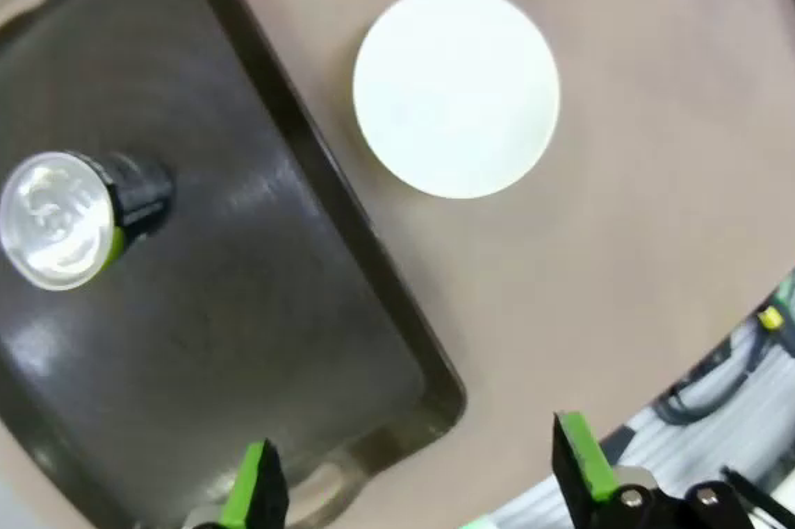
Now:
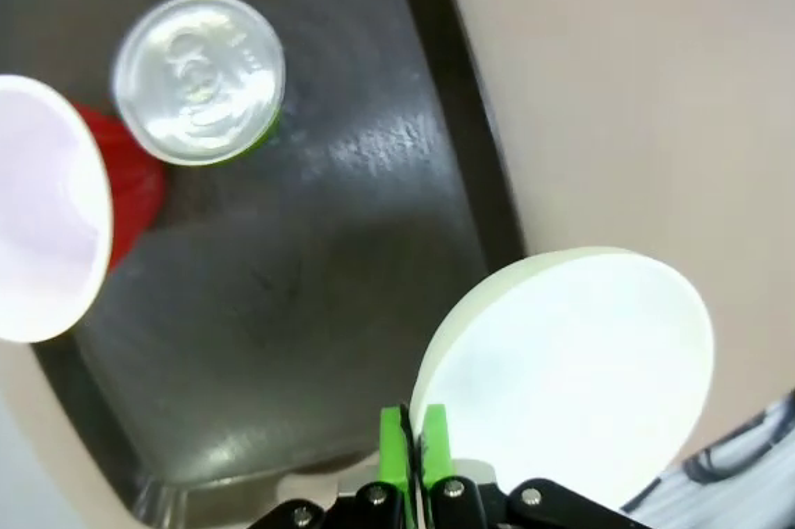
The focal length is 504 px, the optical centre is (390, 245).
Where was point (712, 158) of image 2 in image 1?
[581, 134]
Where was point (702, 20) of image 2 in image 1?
[544, 1]
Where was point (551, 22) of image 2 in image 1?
hidden
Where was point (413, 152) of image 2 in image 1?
[279, 204]
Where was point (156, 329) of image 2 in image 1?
[110, 398]
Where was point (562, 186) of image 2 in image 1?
[427, 200]
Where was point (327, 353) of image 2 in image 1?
[253, 390]
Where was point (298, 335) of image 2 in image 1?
[225, 380]
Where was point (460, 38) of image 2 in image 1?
[291, 97]
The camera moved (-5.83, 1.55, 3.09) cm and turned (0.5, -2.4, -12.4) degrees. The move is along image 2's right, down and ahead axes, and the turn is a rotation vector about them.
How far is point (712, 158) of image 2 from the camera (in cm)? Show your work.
Match in image 1: (581, 134)
Lens distortion: too large to triangulate
Depth by eye ≈ 28.4 cm
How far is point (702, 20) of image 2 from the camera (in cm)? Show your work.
Match in image 1: (544, 1)
Lens distortion: too large to triangulate
Depth by eye ≈ 26.3 cm
